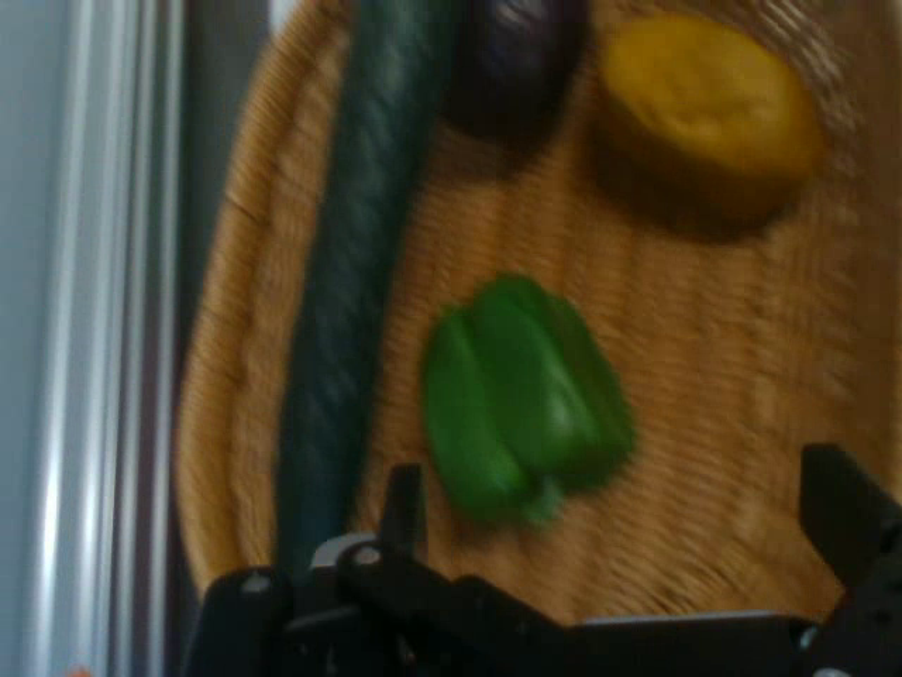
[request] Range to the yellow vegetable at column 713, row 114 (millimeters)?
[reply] 305 millimeters
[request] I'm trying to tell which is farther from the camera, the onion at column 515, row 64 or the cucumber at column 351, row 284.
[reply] The onion
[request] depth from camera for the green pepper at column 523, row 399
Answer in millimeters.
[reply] 302 millimeters
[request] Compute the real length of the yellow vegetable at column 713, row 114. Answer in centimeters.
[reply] 9.2 centimeters
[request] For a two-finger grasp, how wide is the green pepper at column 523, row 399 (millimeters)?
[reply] 75 millimeters
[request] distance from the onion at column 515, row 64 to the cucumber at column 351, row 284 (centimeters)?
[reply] 11.8 centimeters
